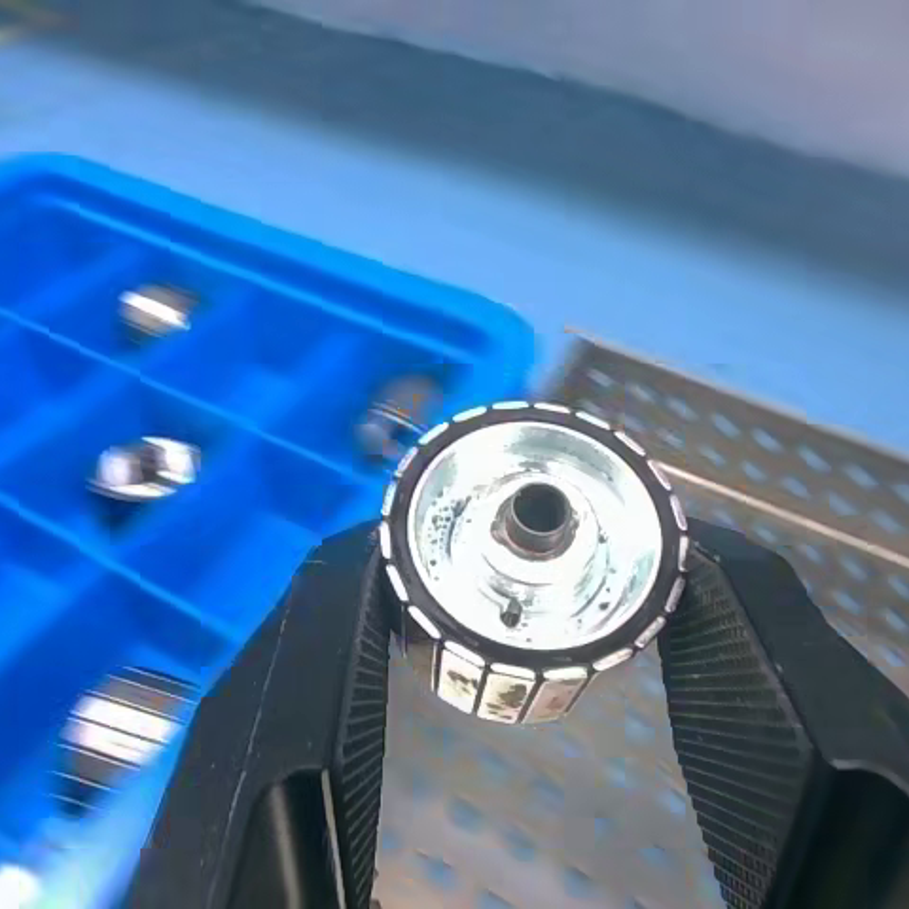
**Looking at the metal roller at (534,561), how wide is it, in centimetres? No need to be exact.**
3

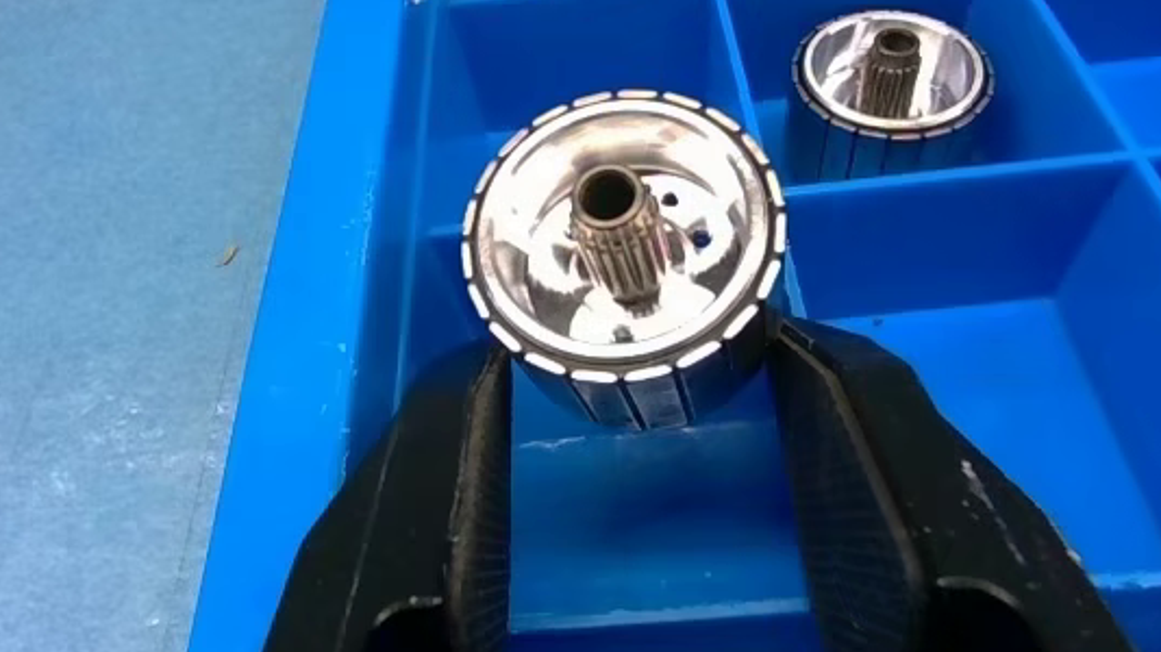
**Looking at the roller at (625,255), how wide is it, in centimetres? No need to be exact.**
4

